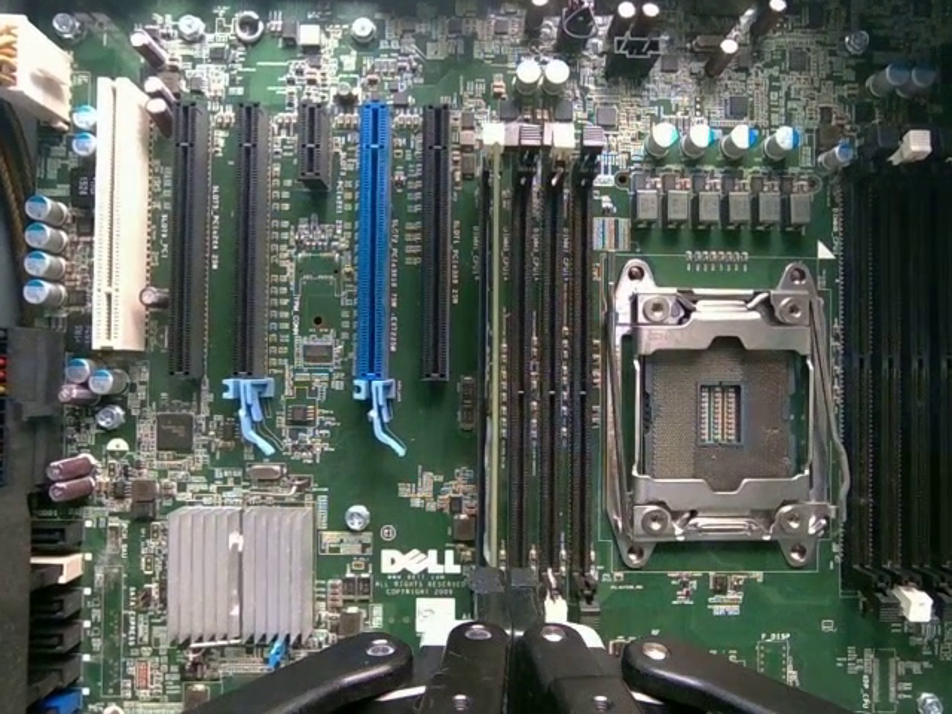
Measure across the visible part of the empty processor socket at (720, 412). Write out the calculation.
True span ~ 8.3 cm
Endpoints: (720, 292), (720, 540)
Span in pixels = 540 - 292 = 248 px
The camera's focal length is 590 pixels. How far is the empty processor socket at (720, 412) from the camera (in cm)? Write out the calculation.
Depth = focal length * true span / span in pixels = 590 * 8.3 / 248 = 19.7 cm
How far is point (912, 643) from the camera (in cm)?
20.0
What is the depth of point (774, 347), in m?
0.191
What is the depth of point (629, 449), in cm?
19.6
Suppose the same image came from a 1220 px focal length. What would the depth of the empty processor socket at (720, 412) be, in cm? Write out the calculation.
Depth = focal length * true span / span in pixels = 1220 * 8.3 / 248 = 40.8 cm
